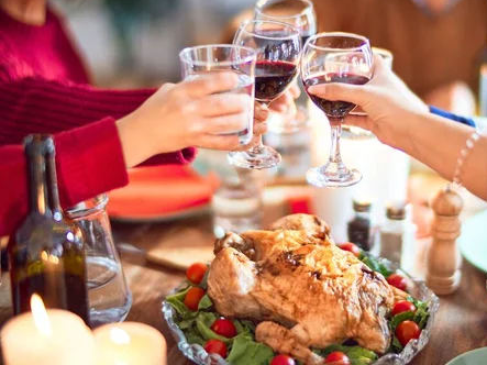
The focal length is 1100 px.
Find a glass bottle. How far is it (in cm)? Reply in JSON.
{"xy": [47, 242], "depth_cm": 125.2}
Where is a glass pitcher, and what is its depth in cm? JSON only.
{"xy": [101, 264], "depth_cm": 142.8}
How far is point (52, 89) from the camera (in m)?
1.67
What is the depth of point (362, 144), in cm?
166.6
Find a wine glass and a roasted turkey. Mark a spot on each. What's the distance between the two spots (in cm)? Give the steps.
Wine glass: pixel (335, 69), depth ≈ 140.1 cm
Roasted turkey: pixel (300, 289), depth ≈ 131.4 cm
Difference across the image ≈ 27.1 cm
Depth difference = 140.1 - 131.4 = 8.7 cm
Total distance = √(difference across the image² + depth difference²) = √(27.1² + 8.7²) = 28.5 cm
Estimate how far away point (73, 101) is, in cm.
164.8
